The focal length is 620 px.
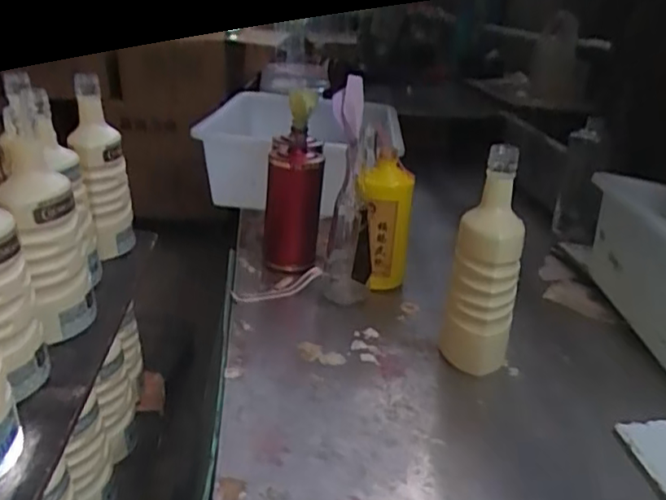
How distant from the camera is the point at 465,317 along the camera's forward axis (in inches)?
26.78

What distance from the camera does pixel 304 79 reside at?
1226 mm

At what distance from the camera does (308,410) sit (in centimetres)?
61.4

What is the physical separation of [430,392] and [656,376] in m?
0.270

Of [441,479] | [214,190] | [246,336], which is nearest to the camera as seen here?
[441,479]

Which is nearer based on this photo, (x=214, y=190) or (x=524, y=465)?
(x=524, y=465)

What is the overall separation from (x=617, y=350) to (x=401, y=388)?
0.290 meters

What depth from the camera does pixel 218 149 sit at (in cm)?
93.4

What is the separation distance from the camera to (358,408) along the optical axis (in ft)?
2.039

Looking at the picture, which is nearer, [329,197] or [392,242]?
[392,242]

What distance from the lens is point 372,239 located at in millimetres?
783

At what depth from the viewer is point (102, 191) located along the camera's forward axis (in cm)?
74.1

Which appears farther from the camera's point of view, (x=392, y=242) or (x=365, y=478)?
(x=392, y=242)

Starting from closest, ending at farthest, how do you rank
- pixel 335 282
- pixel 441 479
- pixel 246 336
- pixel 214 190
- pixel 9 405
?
pixel 9 405, pixel 441 479, pixel 246 336, pixel 335 282, pixel 214 190

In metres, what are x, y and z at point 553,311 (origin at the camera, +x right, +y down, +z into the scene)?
(0.300, 0.084, 0.847)

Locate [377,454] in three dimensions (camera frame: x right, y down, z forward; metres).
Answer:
(0.041, 0.189, 0.575)

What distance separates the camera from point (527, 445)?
0.585 metres

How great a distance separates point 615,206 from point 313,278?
41.4 centimetres

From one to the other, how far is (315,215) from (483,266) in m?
0.238

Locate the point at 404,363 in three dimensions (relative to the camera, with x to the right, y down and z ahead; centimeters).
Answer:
(8.1, 12.9, 70.8)

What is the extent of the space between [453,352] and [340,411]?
16.8 cm

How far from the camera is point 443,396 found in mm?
669

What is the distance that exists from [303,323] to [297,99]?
0.269 meters
